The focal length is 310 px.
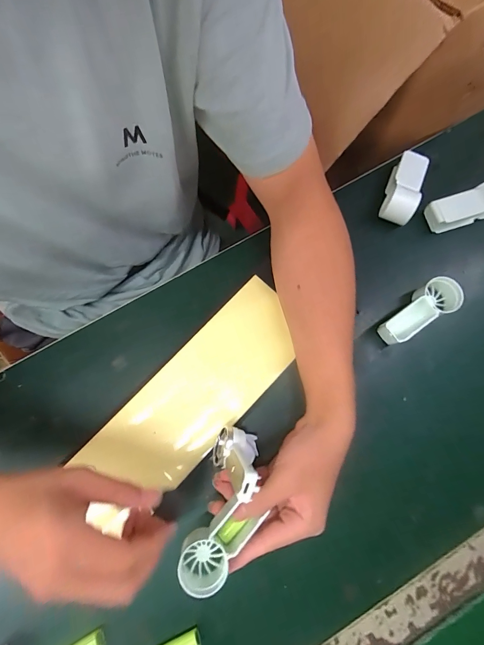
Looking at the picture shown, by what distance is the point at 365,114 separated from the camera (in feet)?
1.121

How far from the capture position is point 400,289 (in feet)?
1.250

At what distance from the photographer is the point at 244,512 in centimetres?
27.7

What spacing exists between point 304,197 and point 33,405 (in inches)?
14.40

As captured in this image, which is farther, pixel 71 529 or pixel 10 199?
pixel 10 199

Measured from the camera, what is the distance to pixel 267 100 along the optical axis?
0.805 feet

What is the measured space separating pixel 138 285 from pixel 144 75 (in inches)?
10.93

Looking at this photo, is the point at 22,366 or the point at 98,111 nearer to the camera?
the point at 98,111

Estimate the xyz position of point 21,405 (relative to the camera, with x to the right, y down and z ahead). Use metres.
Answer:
(-0.247, 0.093, 0.351)

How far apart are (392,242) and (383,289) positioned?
6.4 cm

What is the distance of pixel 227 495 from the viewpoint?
0.302 metres

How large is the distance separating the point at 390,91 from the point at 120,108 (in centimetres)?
26.3

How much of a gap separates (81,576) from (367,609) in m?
0.276

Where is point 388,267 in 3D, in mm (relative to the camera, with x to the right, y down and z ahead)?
(182, -68, 391)

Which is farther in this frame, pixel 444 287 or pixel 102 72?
pixel 444 287

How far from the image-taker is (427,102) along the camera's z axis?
0.375m

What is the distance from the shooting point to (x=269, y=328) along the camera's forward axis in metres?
0.367

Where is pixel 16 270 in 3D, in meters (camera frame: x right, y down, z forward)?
(-0.219, -0.050, 0.305)

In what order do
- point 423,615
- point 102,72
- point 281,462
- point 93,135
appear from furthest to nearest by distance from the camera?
point 423,615 > point 281,462 > point 93,135 > point 102,72

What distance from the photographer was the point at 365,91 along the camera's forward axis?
33.7 centimetres

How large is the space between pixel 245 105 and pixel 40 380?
34.6 cm

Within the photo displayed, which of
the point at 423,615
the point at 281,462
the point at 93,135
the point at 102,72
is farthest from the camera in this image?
the point at 423,615

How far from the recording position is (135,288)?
0.453 metres
